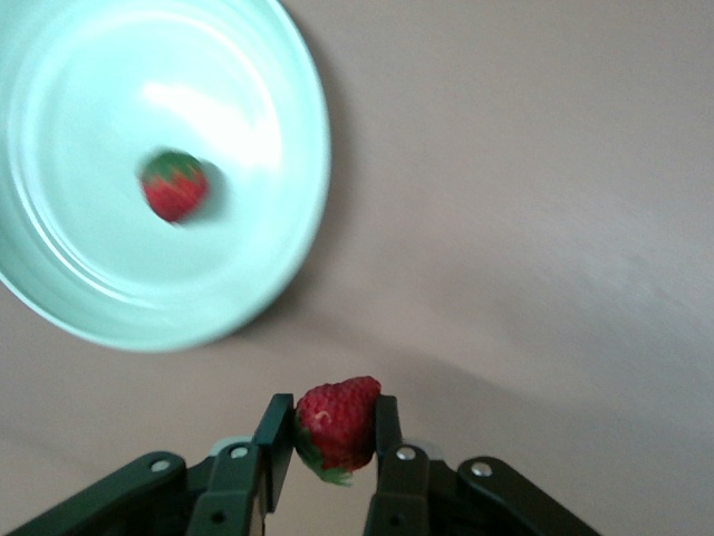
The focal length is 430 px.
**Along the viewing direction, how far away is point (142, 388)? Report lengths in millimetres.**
approximately 254 millimetres

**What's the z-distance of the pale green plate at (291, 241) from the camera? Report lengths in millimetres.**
approximately 206 millimetres

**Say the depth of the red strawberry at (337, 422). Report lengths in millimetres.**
approximately 138 millimetres

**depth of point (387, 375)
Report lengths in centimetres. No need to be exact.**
approximately 24 centimetres

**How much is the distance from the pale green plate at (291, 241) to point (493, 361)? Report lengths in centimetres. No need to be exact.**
approximately 12 centimetres

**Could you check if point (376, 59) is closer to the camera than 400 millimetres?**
yes

